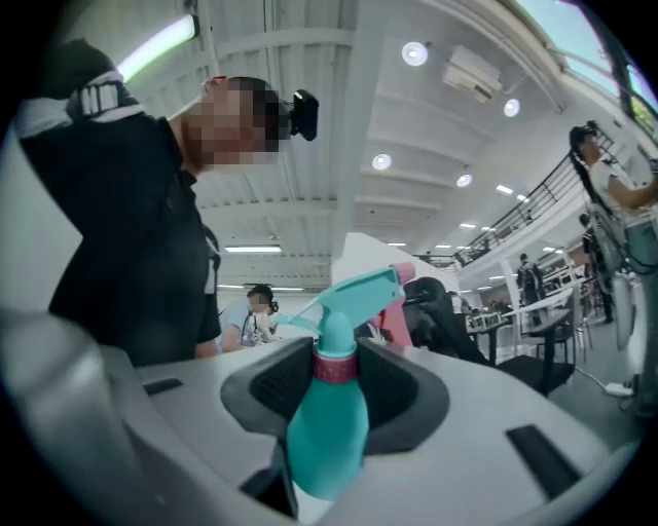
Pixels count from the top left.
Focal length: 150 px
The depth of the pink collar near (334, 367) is 0.08 meters.
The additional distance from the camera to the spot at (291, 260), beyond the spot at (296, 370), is 3.98 meters.
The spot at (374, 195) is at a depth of 5.17 meters.
